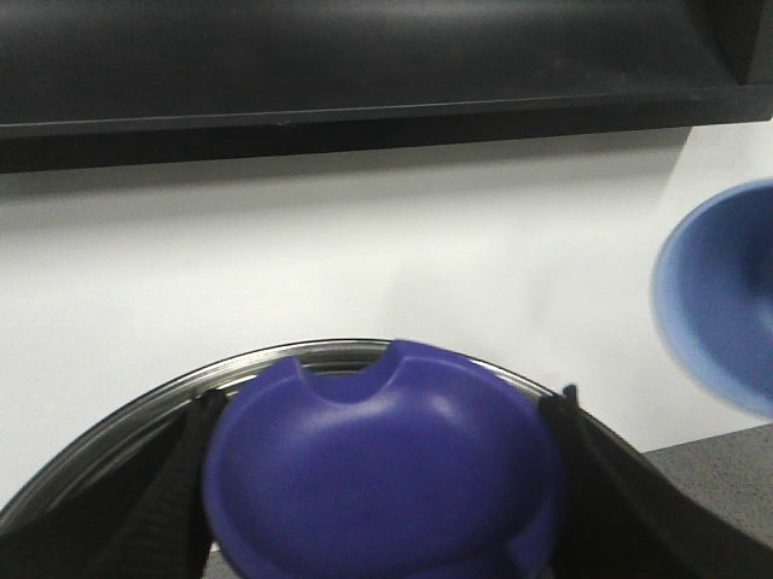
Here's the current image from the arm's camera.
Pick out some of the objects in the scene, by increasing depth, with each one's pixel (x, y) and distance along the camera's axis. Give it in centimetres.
- light blue cup: [713, 278]; 22.9 cm
- black range hood: [83, 82]; 28.2 cm

